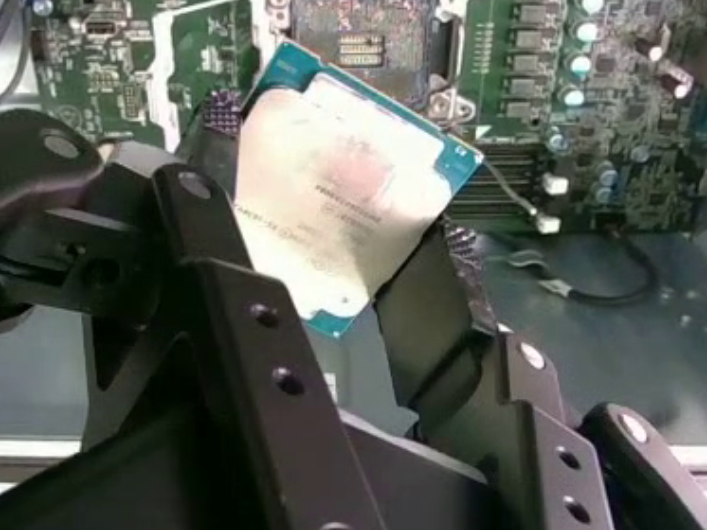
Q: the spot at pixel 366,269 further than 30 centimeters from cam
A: No.
